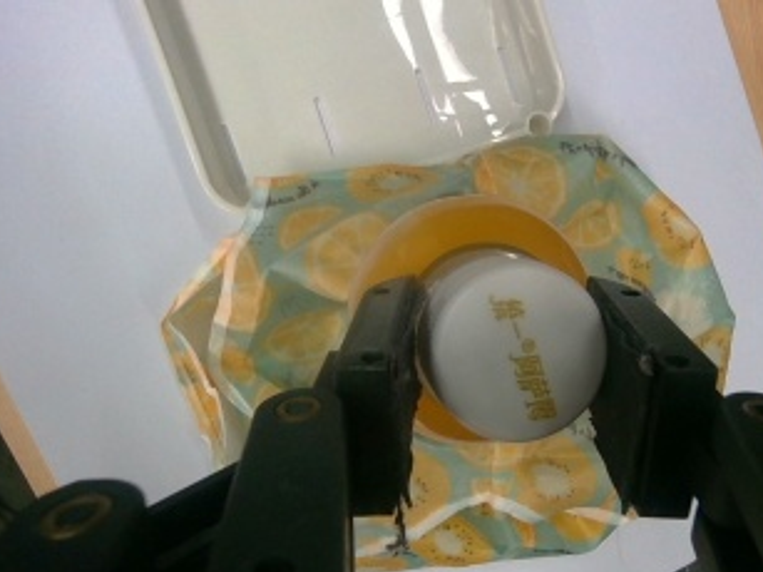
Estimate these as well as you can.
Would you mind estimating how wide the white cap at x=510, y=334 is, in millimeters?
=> 31 mm
